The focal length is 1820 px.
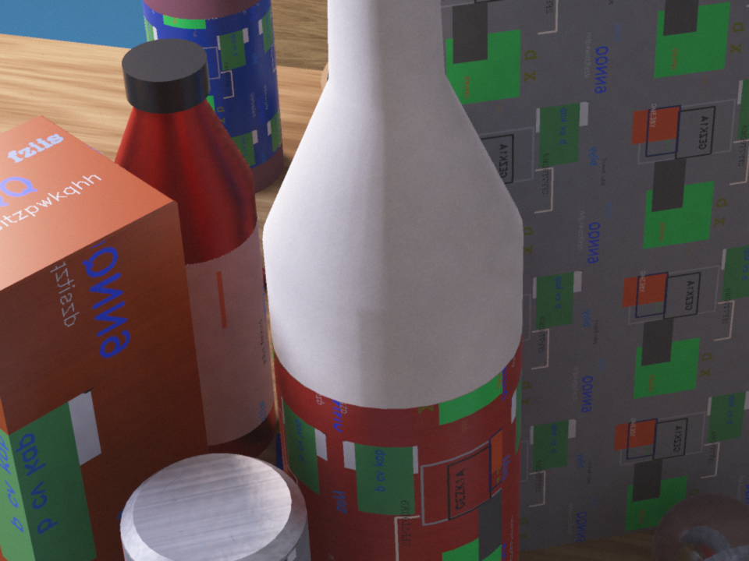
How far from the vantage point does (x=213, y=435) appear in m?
0.711

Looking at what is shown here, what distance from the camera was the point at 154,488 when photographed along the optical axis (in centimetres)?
52.3

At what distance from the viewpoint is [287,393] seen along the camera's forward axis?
21.44 inches

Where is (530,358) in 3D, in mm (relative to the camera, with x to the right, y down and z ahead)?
(53, 27, 625)

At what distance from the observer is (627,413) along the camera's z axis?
0.649m

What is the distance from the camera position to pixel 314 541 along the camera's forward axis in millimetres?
572

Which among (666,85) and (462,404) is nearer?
(462,404)

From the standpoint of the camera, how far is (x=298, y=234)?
509 millimetres

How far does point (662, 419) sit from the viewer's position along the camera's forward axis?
655 millimetres

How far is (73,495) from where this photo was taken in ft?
1.819

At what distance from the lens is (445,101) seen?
0.496m

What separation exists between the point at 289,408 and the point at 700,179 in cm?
15.7

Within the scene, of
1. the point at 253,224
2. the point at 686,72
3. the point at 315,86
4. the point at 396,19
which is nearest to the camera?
the point at 396,19

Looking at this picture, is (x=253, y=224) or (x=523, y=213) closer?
(x=523, y=213)

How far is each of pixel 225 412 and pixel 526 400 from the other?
5.17 inches

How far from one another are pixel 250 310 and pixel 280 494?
178 millimetres

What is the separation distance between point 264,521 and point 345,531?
0.053m

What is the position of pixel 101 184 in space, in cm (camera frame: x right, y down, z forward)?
(-8.1, -2.9, 53.9)

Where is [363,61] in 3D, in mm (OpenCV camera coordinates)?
(-3, -58, 480)

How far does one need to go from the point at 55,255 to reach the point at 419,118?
110mm

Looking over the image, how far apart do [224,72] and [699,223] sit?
29.9cm

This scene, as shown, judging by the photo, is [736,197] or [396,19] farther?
[736,197]

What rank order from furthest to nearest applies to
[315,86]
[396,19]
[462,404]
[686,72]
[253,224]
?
1. [315,86]
2. [253,224]
3. [686,72]
4. [462,404]
5. [396,19]
